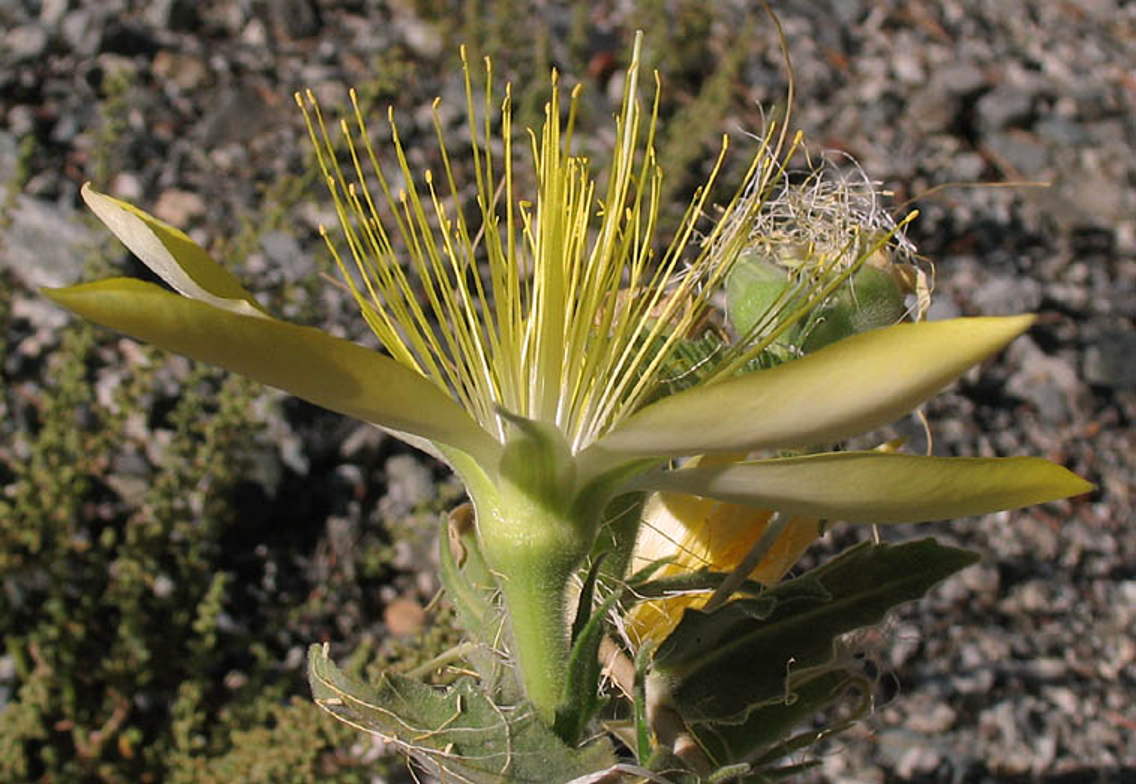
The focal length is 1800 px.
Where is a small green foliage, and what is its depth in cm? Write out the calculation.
Position in the image: (790, 627)
Edges: (664, 693), (970, 552)
Size in pixels = sqrt((970 - 664)**2 + (693 - 552)**2) = 337 px
True size ~ 3.8 cm
Distance from the camera = focal length * true size / size in pixels = 1800 * 3.8 / 337 = 20.3 cm
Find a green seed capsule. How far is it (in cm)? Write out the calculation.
Position in the image: (856, 309)
Edges: (802, 344), (896, 285)
Size in pixels = sqrt((896 - 802)**2 + (344 - 285)**2) = 111 px
True size ~ 1.3 cm
Distance from the camera = focal length * true size / size in pixels = 1800 * 1.3 / 111 = 21.1 cm
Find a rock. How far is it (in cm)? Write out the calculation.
Position in the image: (1045, 381)
Edges: (1012, 345), (1073, 412)
Size in pixels = sqrt((1073 - 1012)**2 + (412 - 345)**2) = 91 px
True size ~ 2.6 cm
Distance from the camera = focal length * true size / size in pixels = 1800 * 2.6 / 91 = 51.4 cm
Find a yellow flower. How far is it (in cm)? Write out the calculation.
Position in the image: (570, 356)
Edges: (90, 206), (1087, 483)
Size in pixels = sqrt((1087 - 90)**2 + (483 - 206)**2) = 1035 px
True size ~ 11.0 cm
Distance from the camera = focal length * true size / size in pixels = 1800 * 11.0 / 1035 = 19.1 cm
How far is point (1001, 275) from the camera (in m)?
0.530
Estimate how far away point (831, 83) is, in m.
0.596
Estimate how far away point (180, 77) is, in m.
0.522
